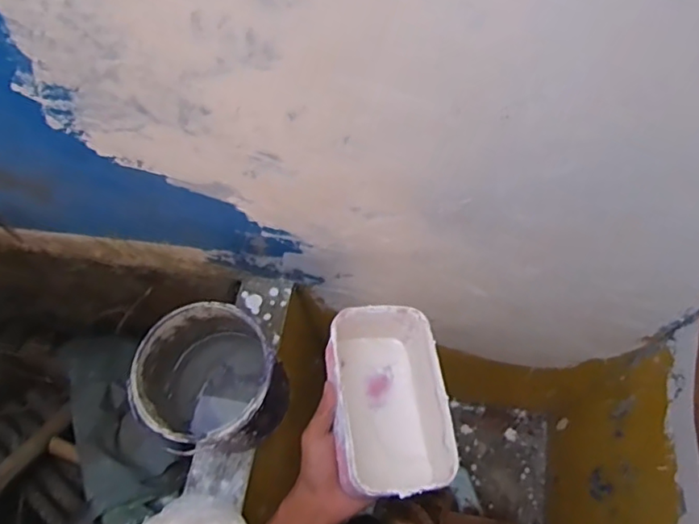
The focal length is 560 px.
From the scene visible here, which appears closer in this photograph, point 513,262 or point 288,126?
point 288,126

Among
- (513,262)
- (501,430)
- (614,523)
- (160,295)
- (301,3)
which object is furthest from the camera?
(501,430)

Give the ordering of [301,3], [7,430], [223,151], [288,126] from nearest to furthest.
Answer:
[301,3] → [288,126] → [223,151] → [7,430]

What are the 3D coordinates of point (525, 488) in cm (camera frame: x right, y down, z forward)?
(47.8, 61.4, 150.4)

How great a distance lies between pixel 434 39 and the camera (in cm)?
44.3

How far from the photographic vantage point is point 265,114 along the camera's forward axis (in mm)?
579

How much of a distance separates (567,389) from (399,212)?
1.025m

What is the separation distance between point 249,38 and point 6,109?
36.4cm

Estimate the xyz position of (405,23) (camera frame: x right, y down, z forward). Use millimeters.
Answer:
(45, -188, 439)

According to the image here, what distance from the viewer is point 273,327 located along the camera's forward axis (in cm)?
94.8

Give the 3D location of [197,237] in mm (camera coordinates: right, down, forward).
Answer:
(-244, -39, 899)

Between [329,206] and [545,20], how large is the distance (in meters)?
0.379

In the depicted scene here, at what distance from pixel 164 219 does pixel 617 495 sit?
0.958 meters

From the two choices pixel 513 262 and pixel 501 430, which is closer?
pixel 513 262

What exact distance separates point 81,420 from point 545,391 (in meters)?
1.152

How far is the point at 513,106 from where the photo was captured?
49.5 cm

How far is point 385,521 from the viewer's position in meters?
1.494

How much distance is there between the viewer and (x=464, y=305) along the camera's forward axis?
945 mm

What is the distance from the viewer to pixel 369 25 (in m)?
0.448

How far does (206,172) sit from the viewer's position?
70.3cm

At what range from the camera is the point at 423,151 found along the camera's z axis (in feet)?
1.913

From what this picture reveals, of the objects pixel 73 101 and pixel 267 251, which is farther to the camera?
pixel 267 251

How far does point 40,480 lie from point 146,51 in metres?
1.126
